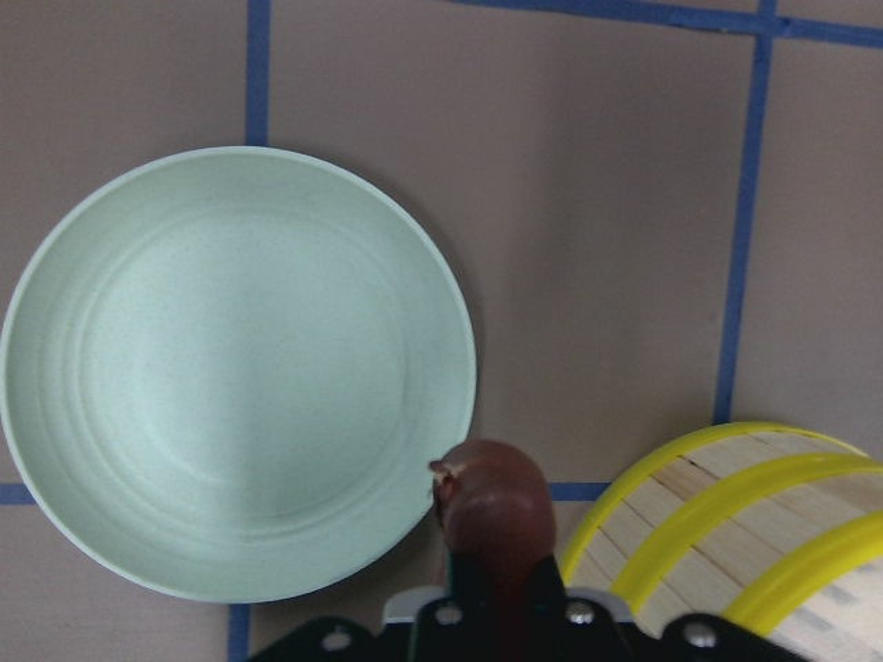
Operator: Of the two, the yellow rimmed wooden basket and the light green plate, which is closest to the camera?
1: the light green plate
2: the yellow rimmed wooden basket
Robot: 2
